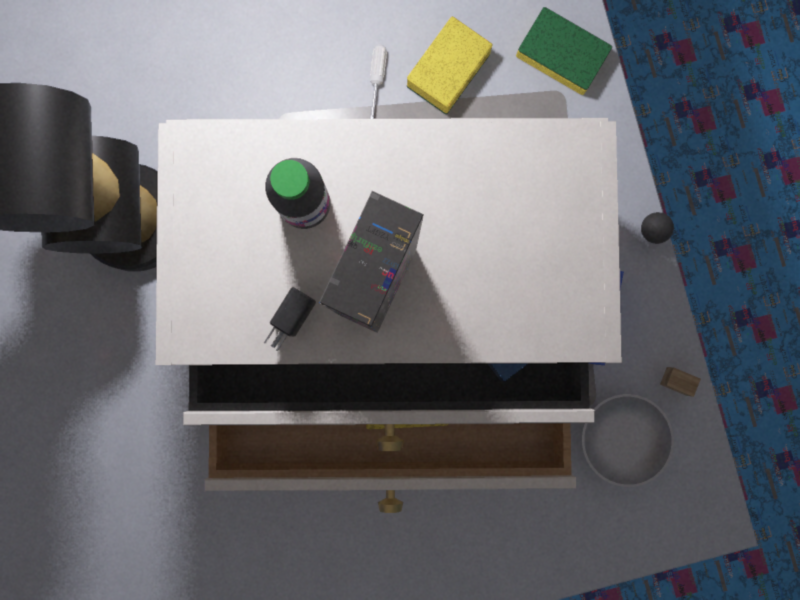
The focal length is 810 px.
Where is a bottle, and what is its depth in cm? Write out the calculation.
Position in the image: (298, 193)
Edges: (275, 208), (321, 177)
Span in pixels = √((321 − 275)² + (208 − 177)²) = 55 px
Actual span ≈ 4.7 cm
Distance from the camera = focal length × actual span / span in pixels = 810 × 4.7 / 55 = 69.2 cm
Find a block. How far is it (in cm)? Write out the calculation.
Position in the image: (680, 381)
Edges: (664, 375), (696, 388)
Span in pixels = √((696 − 664)² + (388 − 375)²) = 35 px
Actual span ≈ 4.3 cm
Distance from the camera = focal length × actual span / span in pixels = 810 × 4.3 / 35 = 99.5 cm
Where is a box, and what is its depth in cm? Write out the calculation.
Position in the image: (373, 262)
Edges: (348, 318), (401, 204)
Span in pixels = √((401 − 348)² + (318 − 204)²) = 126 px
Actual span ≈ 8.7 cm
Distance from the camera = focal length × actual span / span in pixels = 810 × 8.7 / 126 = 55.9 cm
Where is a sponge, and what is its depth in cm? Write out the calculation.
Position in the image: (449, 65)
Edges: (424, 99), (473, 31)
Span in pixels = √((473 − 424)² + (99 − 31)²) = 84 px
Actual span ≈ 10.4 cm
Distance from the camera = focal length × actual span / span in pixels = 810 × 10.4 / 84 = 100.3 cm
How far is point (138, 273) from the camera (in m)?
1.030
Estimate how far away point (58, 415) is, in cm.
101.8
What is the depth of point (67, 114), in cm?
69.5
